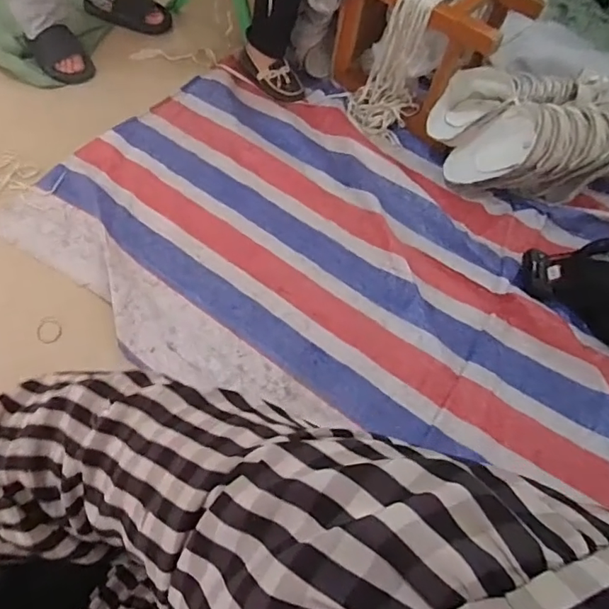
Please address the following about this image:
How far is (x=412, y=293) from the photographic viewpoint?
1.053m

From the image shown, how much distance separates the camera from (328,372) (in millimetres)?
997

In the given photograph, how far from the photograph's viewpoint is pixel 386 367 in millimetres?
1004

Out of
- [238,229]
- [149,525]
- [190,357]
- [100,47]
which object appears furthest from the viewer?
[100,47]

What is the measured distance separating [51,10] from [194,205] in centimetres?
76.1

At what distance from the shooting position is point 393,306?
1064mm

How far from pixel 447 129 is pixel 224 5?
0.710 m

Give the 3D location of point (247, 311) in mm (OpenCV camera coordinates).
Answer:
(-118, 12, 1014)

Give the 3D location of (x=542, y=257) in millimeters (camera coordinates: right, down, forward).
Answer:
(481, -101, 1086)

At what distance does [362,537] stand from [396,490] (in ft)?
0.075

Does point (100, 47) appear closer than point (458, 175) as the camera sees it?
No

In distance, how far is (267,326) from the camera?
101.7cm

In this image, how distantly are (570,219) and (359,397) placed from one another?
0.597 m

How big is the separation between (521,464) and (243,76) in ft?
3.748

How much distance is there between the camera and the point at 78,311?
997 mm

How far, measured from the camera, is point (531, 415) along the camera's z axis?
98.6 centimetres

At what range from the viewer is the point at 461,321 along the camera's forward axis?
104.8 cm

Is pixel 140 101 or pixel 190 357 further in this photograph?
pixel 140 101

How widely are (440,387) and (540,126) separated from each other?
596 mm

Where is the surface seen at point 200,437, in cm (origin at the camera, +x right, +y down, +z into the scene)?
(-4.8, 6.0, 23.3)

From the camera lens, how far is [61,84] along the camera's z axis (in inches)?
52.44

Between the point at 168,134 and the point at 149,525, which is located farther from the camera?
the point at 168,134

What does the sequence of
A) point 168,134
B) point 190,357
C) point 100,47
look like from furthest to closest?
point 100,47
point 168,134
point 190,357
